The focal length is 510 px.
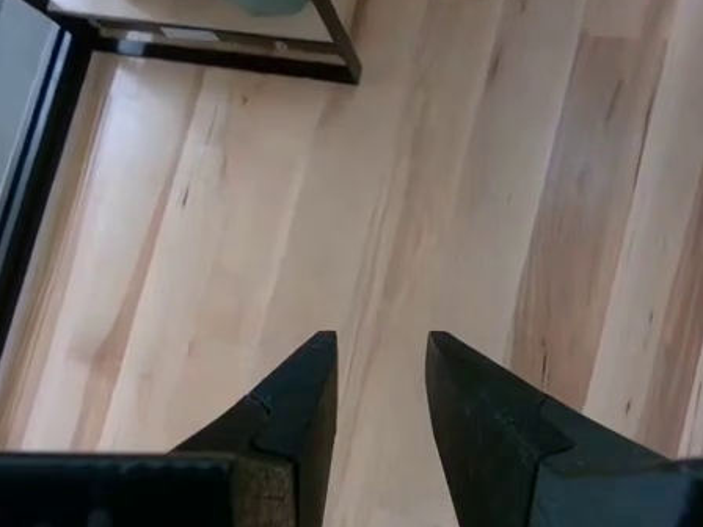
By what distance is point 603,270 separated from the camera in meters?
0.261

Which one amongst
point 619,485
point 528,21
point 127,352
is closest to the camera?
point 619,485

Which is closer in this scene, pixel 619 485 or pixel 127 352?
pixel 619 485

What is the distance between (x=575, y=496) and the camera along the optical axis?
0.053m

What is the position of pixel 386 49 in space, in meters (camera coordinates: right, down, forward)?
(0.021, -0.129, 0.306)

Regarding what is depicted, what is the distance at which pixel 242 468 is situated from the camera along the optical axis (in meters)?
0.036

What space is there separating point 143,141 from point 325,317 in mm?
174

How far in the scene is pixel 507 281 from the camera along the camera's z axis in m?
0.271

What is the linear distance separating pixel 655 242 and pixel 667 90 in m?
0.081

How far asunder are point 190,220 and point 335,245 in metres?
0.098

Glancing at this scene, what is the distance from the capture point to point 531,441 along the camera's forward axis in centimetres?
6.3

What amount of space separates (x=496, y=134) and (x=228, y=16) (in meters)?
0.163

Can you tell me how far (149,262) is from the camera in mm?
324

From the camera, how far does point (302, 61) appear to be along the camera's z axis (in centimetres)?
31.8

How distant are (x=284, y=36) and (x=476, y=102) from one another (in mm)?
112

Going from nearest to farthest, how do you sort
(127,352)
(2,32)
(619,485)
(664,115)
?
(619,485)
(664,115)
(127,352)
(2,32)

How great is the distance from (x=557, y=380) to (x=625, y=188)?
0.104 metres

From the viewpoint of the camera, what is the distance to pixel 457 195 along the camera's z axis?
0.284 metres

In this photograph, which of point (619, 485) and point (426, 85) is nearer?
point (619, 485)

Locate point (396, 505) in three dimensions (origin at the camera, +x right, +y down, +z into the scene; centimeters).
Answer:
(2.4, 12.9, 26.9)

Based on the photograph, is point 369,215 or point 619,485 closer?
point 619,485

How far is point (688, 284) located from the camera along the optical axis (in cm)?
25.0

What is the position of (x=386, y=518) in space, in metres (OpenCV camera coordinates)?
(0.019, 0.136, 0.269)
